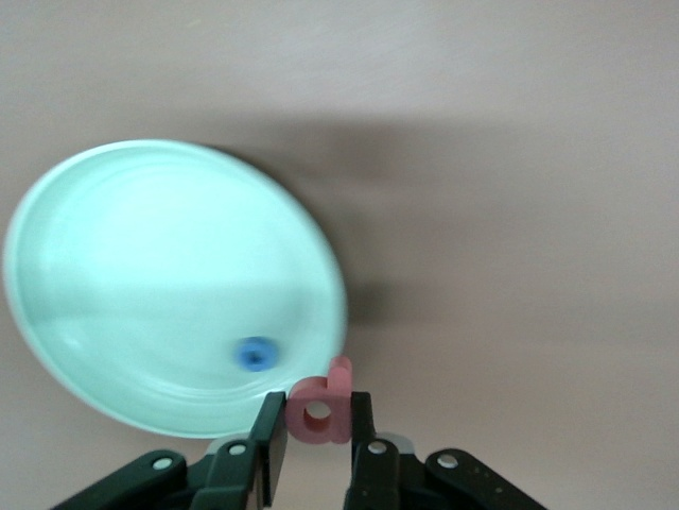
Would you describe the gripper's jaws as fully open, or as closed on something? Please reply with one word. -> Closed
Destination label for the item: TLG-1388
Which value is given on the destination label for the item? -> The destination label gives the value TLG-1388.
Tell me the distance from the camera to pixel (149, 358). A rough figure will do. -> 282 millimetres
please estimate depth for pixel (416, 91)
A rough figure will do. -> 221 millimetres
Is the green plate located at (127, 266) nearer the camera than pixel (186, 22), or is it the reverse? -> pixel (186, 22)
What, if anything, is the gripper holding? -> The gripper is holding a small pink object with a round hole in it.
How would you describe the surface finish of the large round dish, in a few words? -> Smooth and slightly glossy
